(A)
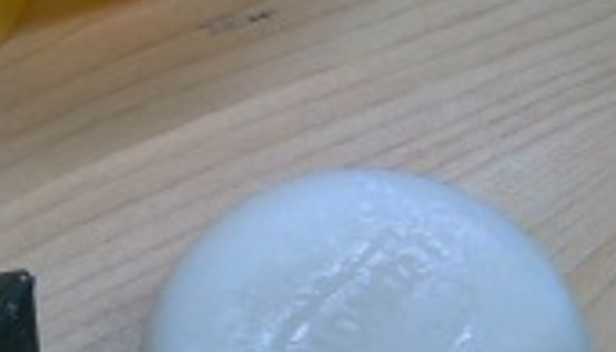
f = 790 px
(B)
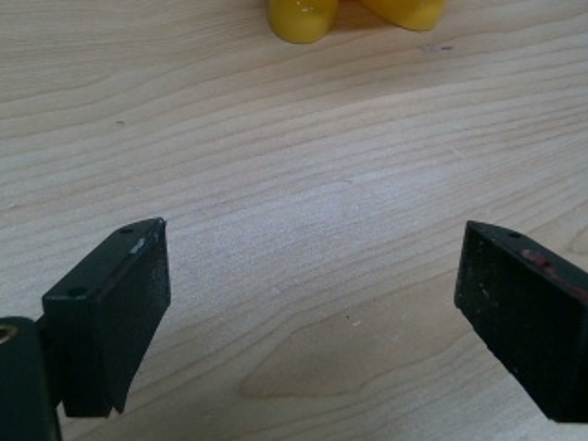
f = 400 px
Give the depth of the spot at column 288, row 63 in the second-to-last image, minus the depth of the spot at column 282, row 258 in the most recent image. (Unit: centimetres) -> 5.4 cm.
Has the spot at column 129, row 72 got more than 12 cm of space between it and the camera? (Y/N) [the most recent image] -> Y.
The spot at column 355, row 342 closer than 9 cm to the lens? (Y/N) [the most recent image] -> N.
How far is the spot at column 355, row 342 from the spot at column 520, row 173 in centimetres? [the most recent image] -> About 10.2 cm.
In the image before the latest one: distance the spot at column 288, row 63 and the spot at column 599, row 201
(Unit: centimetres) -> About 7.5 cm.
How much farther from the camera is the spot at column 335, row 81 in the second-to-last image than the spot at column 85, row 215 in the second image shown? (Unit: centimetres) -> 5.6 cm.
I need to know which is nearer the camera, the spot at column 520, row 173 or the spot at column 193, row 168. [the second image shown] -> The spot at column 193, row 168.
